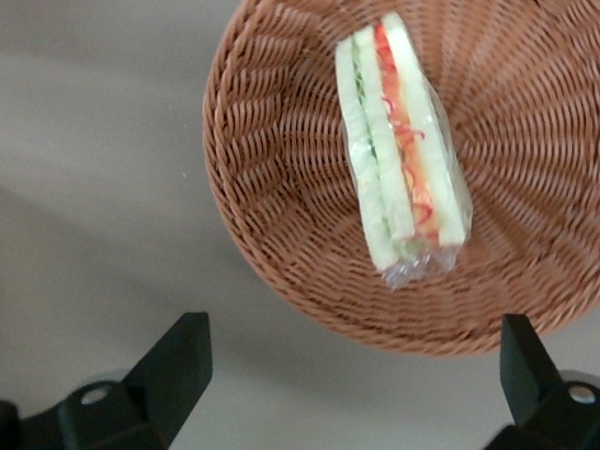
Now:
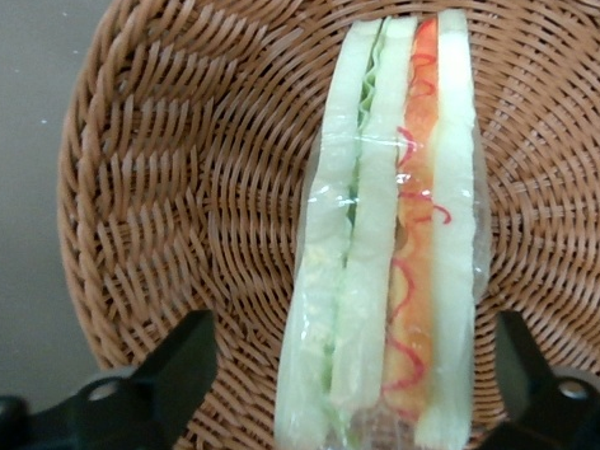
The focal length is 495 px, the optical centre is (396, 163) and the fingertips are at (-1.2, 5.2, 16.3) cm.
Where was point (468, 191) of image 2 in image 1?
[430, 118]
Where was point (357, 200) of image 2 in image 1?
[373, 144]
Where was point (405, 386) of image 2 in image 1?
[425, 221]
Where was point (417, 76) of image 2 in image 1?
[383, 62]
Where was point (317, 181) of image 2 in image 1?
[349, 142]
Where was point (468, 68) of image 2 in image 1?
[409, 46]
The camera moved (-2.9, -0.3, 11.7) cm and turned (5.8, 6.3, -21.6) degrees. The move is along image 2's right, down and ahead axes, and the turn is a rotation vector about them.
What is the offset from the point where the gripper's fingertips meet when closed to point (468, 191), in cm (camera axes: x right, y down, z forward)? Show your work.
Match in image 1: (430, 118)
Lens distortion: small
Without the rotation = (430, 118) rotated by (-5.8, -6.3, 21.6) degrees = (381, 173)
Shift in x = 381 − 468 = -87 px
Pixels from centre = 381 − 396 = -15 px
Depth = (focal length × move right − pixels from centre × move ahead) / shift = (495 × (-2.9) − (-15) × 11.7) / (-87) = (-1435.5 − (-175.5)) / (-87) = -1260 / (-87) = 14.5 cm
Right of the camera = (x − centre x) × depth / focal length = (468 − 396) × 14.5 / 495 = 2.1 cm
Down from the camera = (y − centre y) × depth / focal length = (191 − 163) × 14.5 / 495 = 0.8 cm
Offset = (right, down, depth) − fingertips = (2.1, 0.8, 14.5) − (-1.2, 5.2, 16.3) = (3.3, -4.4, -1.8) cm
Would the fingertips close on that exact spot? no
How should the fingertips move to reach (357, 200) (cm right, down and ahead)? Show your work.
Match in image 1: (373, 144)
Lens distortion: small
Without the rotation = (373, 144) rotated by (-5.8, -6.3, 21.6) degrees = (319, 176)
Shift in x = 319 − 357 = -38 px
Pixels from centre = 319 − 396 = -77 px
Depth = (focal length × move right − pixels from centre × move ahead) / shift = (495 × (-2.9) − (-77) × 11.7) / (-38) = (-1435.5 − (-900.9)) / (-38) = -534.6 / (-38) = 14.1 cm
Right of the camera = (x − centre x) × depth / focal length = (357 − 396) × 14.1 / 495 = -1.1 cm
Down from the camera = (y − centre y) × depth / focal length = (200 − 163) × 14.1 / 495 = 1.1 cm
Offset = (right, down, depth) − fingertips = (-1.1, 1.1, 14.1) − (-1.2, 5.2, 16.3) = (0.1, -4.1, -2.2) cm
Would the fingertips close on that exact spot? no
